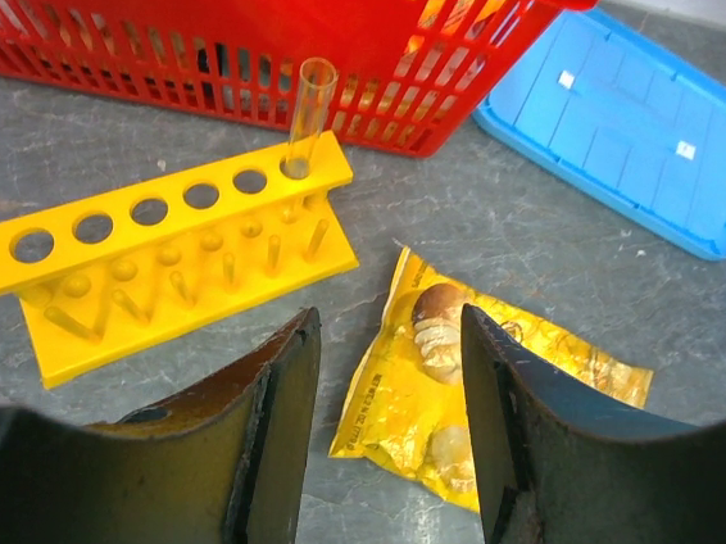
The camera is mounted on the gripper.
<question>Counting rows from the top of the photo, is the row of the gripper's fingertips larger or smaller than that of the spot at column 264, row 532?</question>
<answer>Smaller.</answer>
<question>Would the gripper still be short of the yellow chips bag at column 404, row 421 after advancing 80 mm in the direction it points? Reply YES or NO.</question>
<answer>NO.</answer>
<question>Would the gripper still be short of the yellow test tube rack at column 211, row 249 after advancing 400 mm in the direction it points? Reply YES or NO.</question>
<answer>NO.</answer>
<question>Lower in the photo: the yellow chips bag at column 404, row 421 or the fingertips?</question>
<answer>The yellow chips bag at column 404, row 421.</answer>
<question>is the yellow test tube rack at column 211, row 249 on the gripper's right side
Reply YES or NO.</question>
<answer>NO.</answer>
